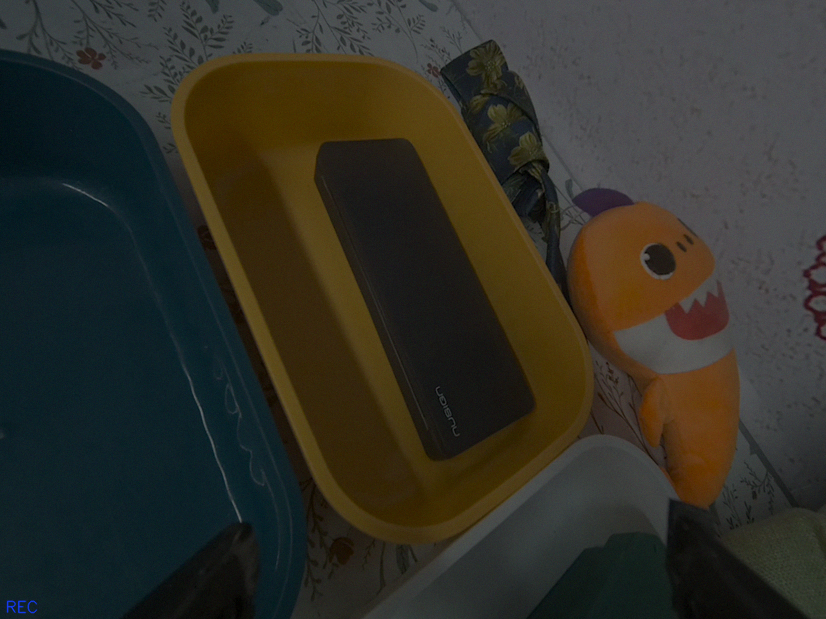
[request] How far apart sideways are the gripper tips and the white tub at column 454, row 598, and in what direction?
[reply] Approximately 0.6 cm to the left.
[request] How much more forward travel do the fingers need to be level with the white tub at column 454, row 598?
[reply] Estimated 7.3 cm.
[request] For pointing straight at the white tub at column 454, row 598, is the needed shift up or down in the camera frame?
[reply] Down in the wrist-cam view.
